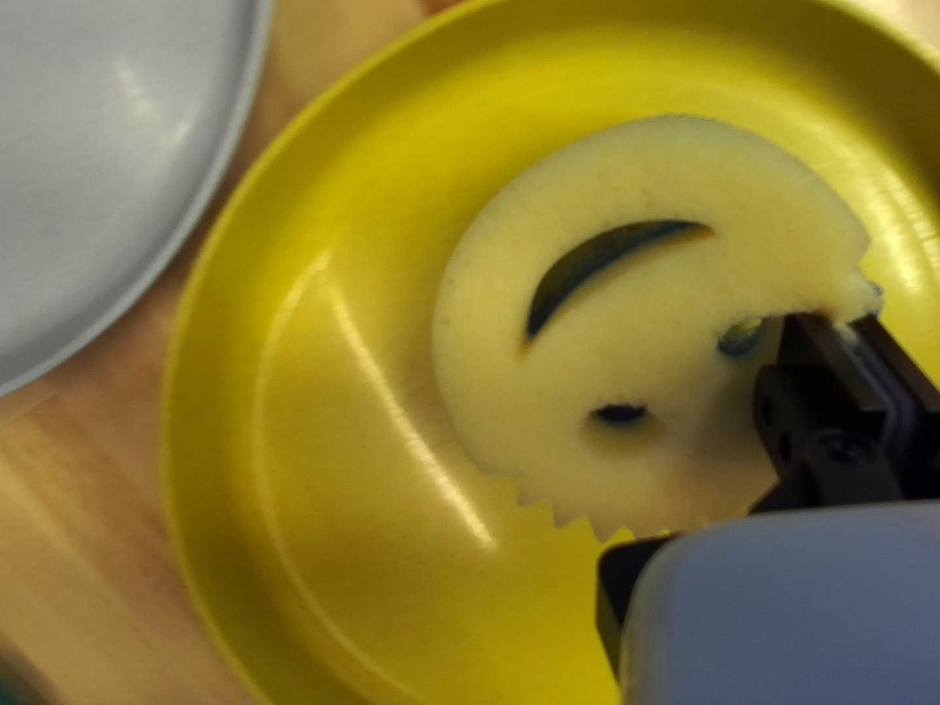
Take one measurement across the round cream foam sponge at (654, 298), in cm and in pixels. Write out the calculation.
Actual span: about 9.7 cm
Opposite edges: (529, 502), (755, 135)
Apparent span = sqrt((755 - 529)^2 + (502 - 135)^2) = 431 px
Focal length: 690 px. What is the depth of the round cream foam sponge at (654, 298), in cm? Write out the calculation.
Depth = focal length * actual span / apparent span = 690 * 9.7 / 431 = 15.5 cm
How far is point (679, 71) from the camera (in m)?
0.18
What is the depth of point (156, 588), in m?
0.21
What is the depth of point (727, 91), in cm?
18.5
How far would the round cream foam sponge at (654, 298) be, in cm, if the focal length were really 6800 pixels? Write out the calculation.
Depth = focal length * actual span / apparent span = 6800 * 9.7 / 431 = 153.0 cm
